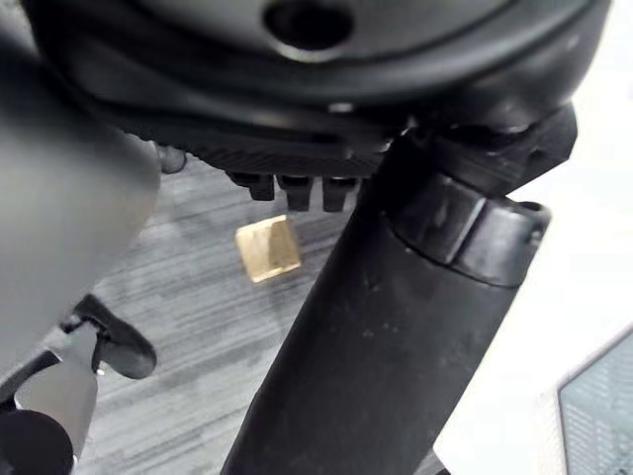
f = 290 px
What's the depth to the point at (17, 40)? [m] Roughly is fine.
around 0.05 m

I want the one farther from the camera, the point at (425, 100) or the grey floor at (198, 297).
the grey floor at (198, 297)

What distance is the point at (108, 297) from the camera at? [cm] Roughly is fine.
around 61 cm

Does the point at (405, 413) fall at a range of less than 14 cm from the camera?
yes

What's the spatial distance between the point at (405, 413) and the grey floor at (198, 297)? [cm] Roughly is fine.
around 66 cm

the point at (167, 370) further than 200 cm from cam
no

